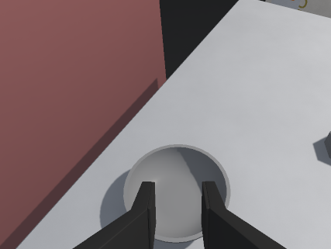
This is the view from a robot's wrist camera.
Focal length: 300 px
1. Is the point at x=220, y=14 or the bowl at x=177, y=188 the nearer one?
the bowl at x=177, y=188
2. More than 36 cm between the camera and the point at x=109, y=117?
yes
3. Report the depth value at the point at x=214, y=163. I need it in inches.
roughly 10.0 in
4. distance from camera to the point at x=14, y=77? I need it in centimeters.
roughly 38.4 cm
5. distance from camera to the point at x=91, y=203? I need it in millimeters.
roughly 265 mm
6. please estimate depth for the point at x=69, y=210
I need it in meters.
roughly 0.263 m
